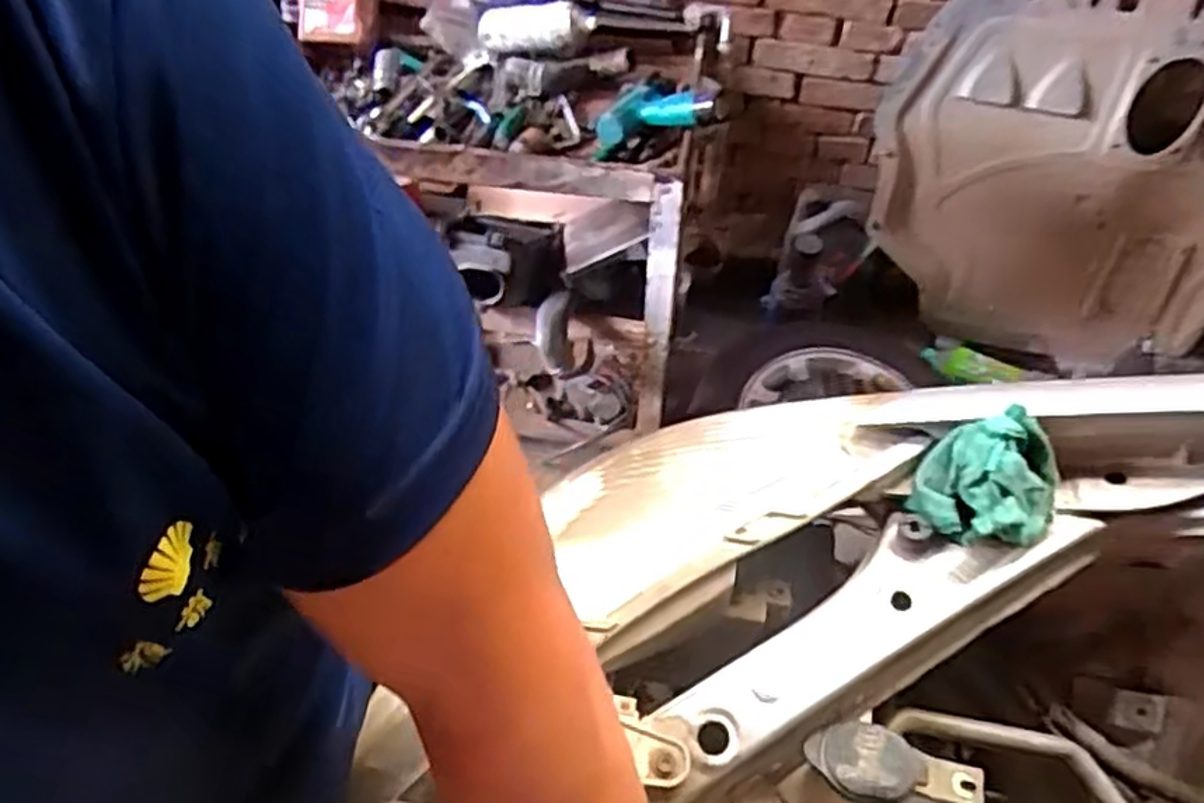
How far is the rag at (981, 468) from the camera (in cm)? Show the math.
Edges: (911, 479), (1058, 478)
Physical span ≈ 8.8 cm
Apparent span = √((1058 − 911)² + (479 − 478)²) = 147 px
Focal length ≈ 860 px
Distance = focal length × physical span ÷ apparent span = 860 × 8.8 ÷ 147 = 51.5 cm
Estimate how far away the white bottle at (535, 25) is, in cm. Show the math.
Edges: (477, 28), (594, 28)
Physical span ≈ 18.1 cm
Apparent span = 594 − 477 = 117 px
Distance = focal length × physical span ÷ apparent span = 860 × 18.1 ÷ 117 = 133.0 cm
